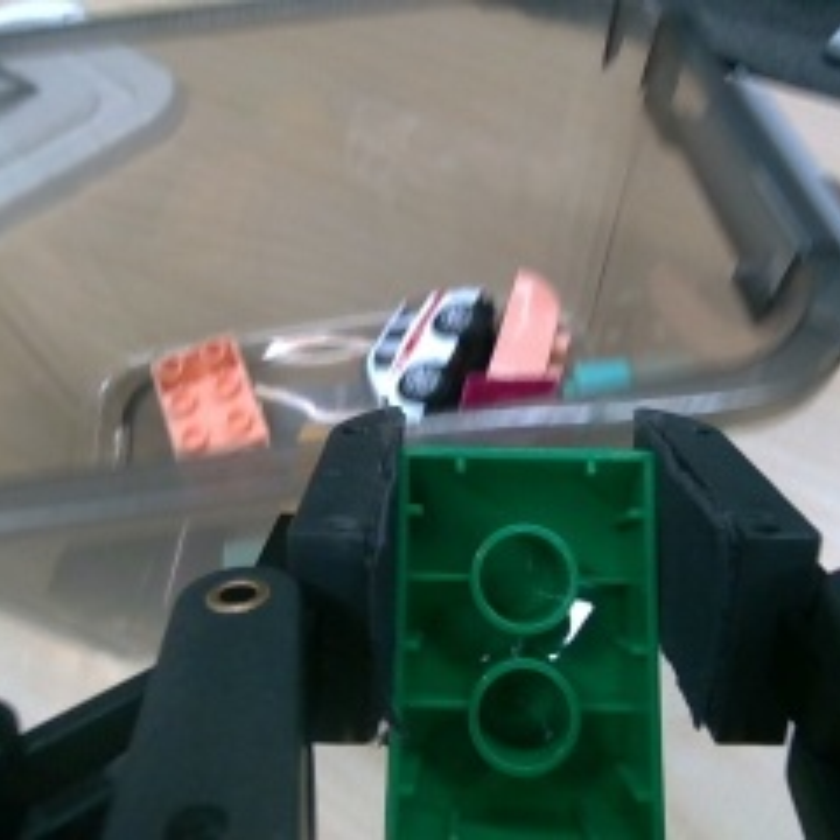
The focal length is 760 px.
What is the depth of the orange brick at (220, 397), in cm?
26.4
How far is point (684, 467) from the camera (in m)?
0.085
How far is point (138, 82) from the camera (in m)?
0.230
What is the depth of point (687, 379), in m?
0.142
